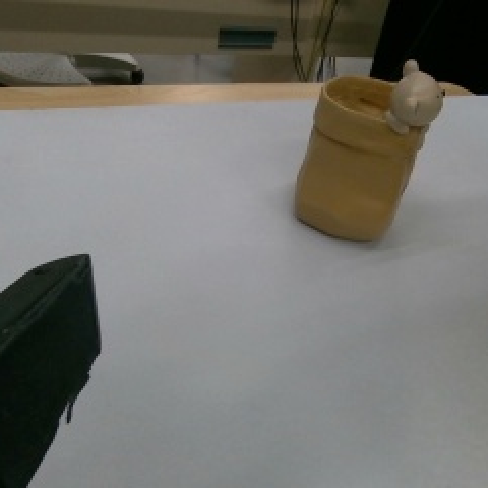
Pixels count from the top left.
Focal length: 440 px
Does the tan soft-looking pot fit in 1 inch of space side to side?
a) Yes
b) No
b

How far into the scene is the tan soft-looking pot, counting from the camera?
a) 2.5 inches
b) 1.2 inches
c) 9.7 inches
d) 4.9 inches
c

